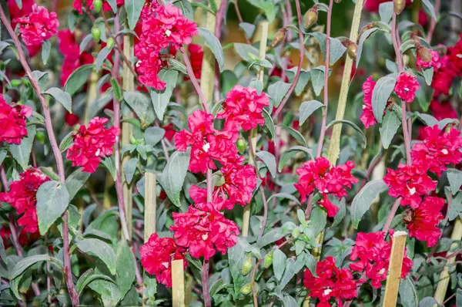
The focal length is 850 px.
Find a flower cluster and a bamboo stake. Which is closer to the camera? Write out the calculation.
Flower cluster: pixel (160, 39), depth: about 64.2 cm
Bamboo stake: pixel (256, 130), depth: about 73.7 cm
Depths: 64.2 < 73.7
Closer: flower cluster
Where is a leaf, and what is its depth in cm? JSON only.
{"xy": [175, 175], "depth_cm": 66.6}
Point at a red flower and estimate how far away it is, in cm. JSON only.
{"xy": [204, 231], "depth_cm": 64.0}
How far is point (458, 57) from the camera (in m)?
0.773
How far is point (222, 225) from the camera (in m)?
0.638
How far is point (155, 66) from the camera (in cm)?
66.5
